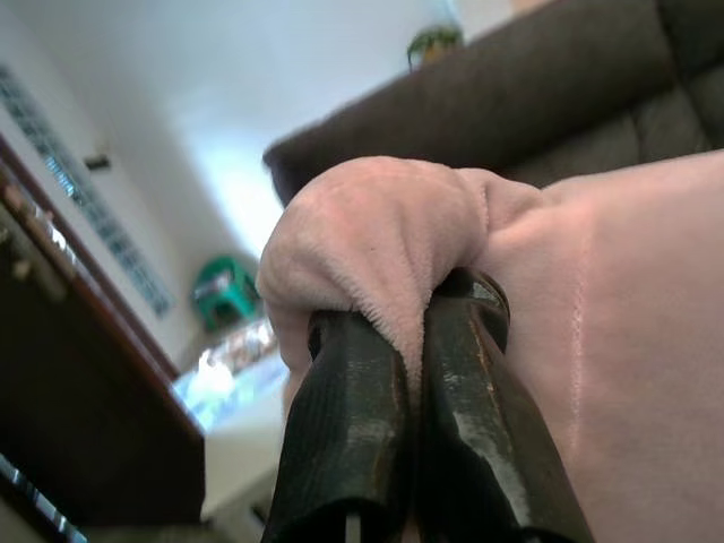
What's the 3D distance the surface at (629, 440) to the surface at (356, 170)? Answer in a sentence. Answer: The surface at (629, 440) and the surface at (356, 170) are 0.076 m apart.
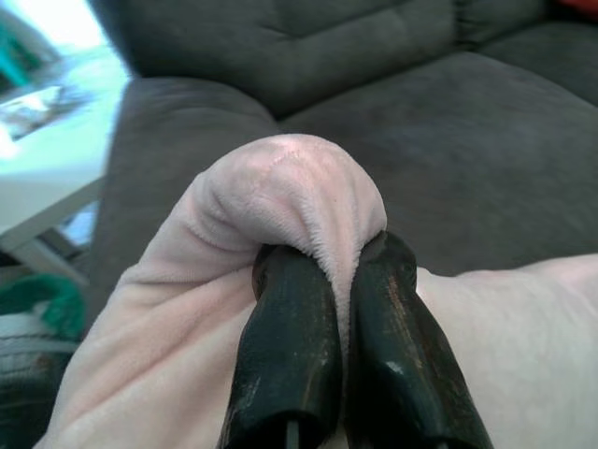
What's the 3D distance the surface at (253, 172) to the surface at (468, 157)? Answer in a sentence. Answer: The surface at (253, 172) and the surface at (468, 157) are 0.519 m apart.
